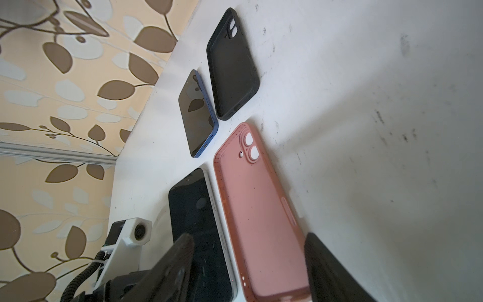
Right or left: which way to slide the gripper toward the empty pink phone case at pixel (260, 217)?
Right.
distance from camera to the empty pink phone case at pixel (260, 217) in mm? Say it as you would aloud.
One hundred fifty-nine millimetres.
